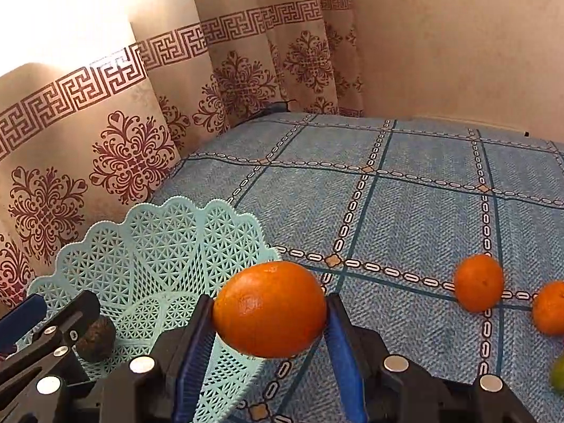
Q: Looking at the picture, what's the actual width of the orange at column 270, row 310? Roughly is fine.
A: 37 mm.
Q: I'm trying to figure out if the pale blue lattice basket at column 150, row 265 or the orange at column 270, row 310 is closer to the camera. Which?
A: The orange.
